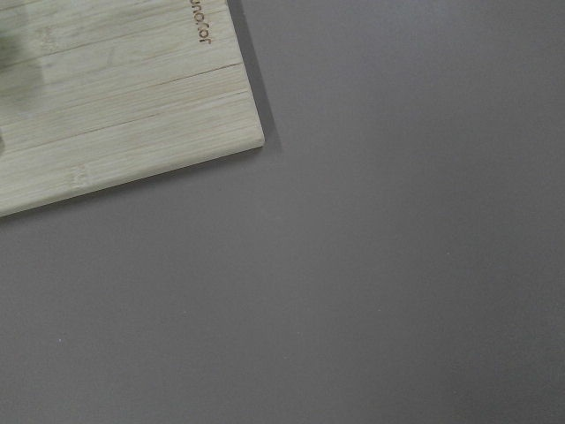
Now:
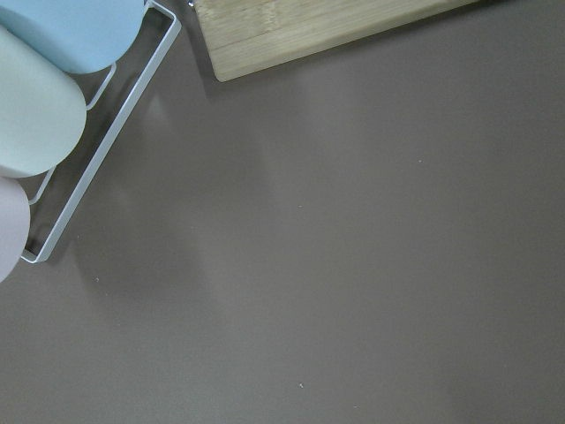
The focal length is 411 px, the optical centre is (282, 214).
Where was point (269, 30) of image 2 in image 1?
out of view
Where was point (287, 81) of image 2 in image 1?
out of view
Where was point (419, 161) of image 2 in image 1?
[61, 339]
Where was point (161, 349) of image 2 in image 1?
out of view
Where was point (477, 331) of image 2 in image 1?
out of view
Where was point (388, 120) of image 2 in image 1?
[32, 297]
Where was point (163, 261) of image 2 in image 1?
out of view
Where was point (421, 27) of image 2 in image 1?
[69, 207]
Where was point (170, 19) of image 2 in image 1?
out of view
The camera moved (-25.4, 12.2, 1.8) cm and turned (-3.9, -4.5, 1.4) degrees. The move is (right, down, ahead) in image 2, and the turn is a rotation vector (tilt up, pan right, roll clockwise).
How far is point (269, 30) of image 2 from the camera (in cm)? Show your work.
In image 1: out of view, so can't triangulate
Depth ≈ 31.2 cm
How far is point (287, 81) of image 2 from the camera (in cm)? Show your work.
In image 1: out of view, so can't triangulate
Depth ≈ 32.8 cm
